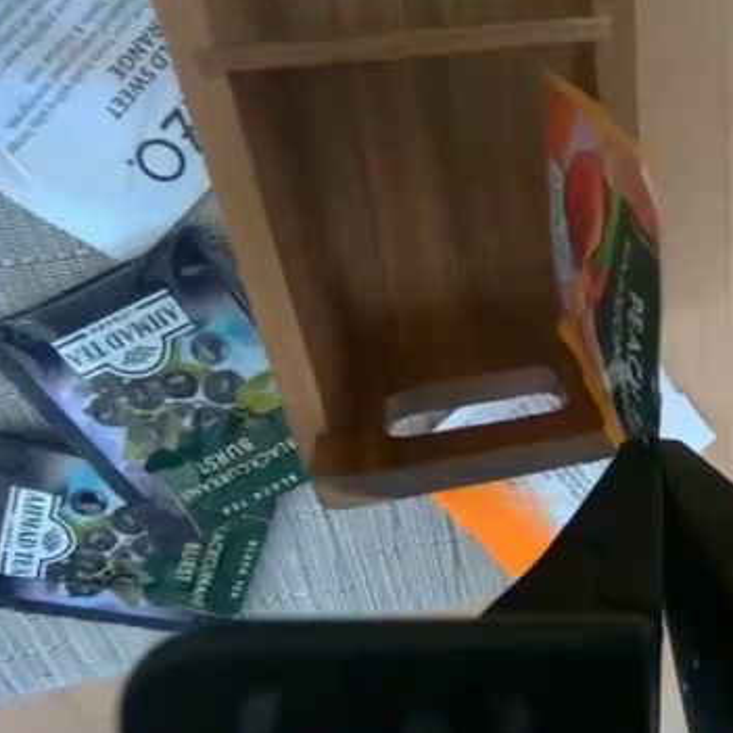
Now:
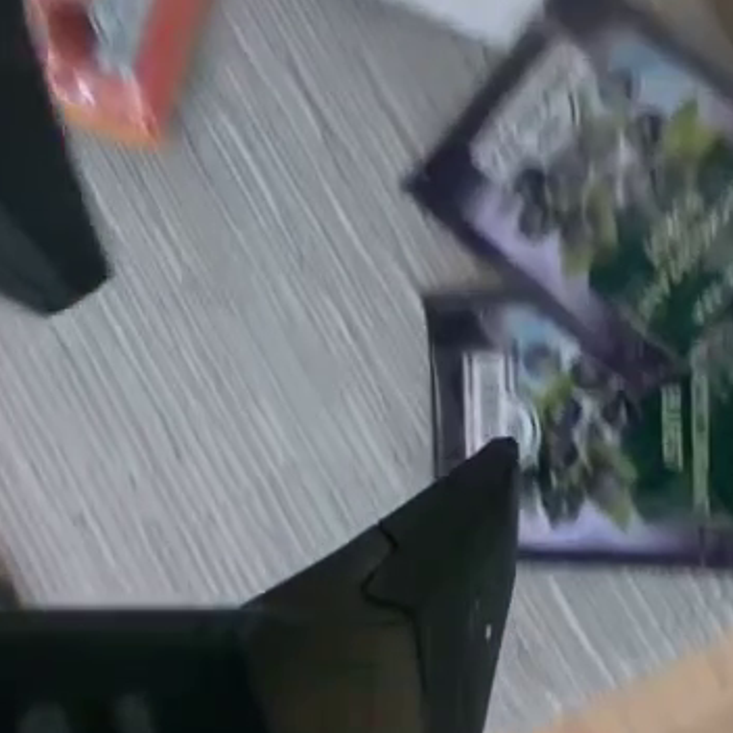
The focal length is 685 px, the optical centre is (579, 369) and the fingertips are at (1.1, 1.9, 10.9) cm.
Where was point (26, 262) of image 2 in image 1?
out of view
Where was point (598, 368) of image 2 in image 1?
[137, 520]
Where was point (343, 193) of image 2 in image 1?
out of view
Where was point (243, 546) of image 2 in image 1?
out of view
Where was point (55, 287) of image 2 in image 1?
out of view
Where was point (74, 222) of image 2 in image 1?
out of view
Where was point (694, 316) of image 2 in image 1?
[223, 508]
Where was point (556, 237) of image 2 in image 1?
[124, 429]
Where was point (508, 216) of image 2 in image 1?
[82, 398]
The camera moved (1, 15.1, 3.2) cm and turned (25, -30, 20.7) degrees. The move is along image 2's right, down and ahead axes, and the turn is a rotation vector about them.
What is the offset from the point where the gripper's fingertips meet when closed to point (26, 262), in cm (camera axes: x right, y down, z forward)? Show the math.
Same point in image 1: out of view, so can't triangulate
Depth by eye ≈ 10.3 cm
Right of the camera = (x - centre x) × depth / focal length = (26 - 579) × 10.3 / 685 = -8.3 cm
Down from the camera = (y - centre y) × depth / focal length = (262 - 369) × 10.3 / 685 = -1.6 cm
From the fingertips = (right, down, depth) - fingertips = (-8.3, -1.6, 10.3) - (1.1, 1.9, 10.9) = (-9.4, -3.5, -0.6) cm
Between the fingers? no
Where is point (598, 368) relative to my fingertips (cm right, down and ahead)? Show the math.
Same point in image 1: (137, 520)
Lens distortion: small
Without the rotation = (137, 520) rotated by (-25, 30, -20.7) degrees = (634, 938)
Disparity in y = 938 - 368 = 570 px
Pixels from centre = 938 - 369 = 569 px
Depth = (focal length × move down - pixels from centre × move ahead) / disparity = (685 × 15.1 - 569 × 3.2) / 570 = (10343.5 - 1820.8) / 570 = 8522.7 / 570 = 15.0 cm
Right of the camera = (x - centre x) × depth / focal length = (598 - 579) × 15.0 / 685 = 0.4 cm
Down from the camera = (y - centre y) × depth / focal length = (368 - 369) × 15.0 / 685 = 0.0 cm
From the fingertips = (right, down, depth) - fingertips = (0.4, 0.0, 15.0) - (1.1, 1.9, 10.9) = (-0.7, -1.9, 4.1) cm
Between the fingers? no
